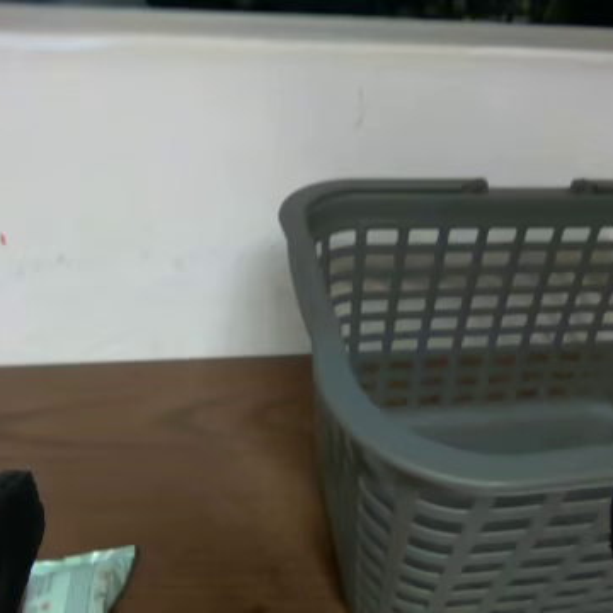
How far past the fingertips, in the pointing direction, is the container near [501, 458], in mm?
103 mm

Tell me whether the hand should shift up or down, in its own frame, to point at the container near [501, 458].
down

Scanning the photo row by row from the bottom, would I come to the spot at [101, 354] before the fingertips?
no

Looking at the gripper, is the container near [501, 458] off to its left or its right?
right

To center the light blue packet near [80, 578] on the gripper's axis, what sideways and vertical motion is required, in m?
left by 0.170 m and down by 0.301 m

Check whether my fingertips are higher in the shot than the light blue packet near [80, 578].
yes

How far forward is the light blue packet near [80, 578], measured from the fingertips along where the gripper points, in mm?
217 mm

